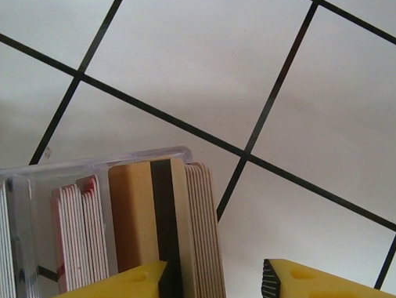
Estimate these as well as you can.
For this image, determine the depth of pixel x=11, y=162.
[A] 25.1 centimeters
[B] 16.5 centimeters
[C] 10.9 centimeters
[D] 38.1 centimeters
[B] 16.5 centimeters
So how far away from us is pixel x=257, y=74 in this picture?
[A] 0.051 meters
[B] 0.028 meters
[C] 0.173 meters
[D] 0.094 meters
[C] 0.173 meters
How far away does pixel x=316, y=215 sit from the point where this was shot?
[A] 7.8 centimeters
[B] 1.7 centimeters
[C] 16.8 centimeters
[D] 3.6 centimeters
[C] 16.8 centimeters
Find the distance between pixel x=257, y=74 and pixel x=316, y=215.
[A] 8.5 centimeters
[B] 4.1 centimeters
[A] 8.5 centimeters
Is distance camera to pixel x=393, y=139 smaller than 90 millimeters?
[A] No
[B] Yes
[A] No
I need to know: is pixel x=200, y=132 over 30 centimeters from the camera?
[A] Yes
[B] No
[B] No
